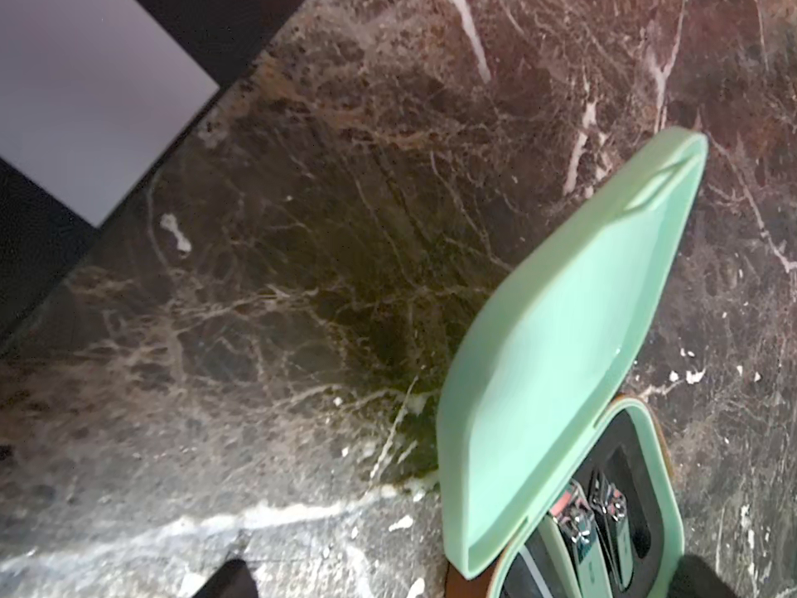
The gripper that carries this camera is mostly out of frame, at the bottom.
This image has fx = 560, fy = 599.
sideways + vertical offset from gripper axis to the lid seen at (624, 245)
The in-plane displacement from the gripper axis to the lid seen at (624, 245) amounts to 3.7 centimetres to the right and 3.6 centimetres up.
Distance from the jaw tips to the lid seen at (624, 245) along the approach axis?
The fingertips would draw level with the lid seen at (624, 245) after a forward move of 5.2 centimetres.
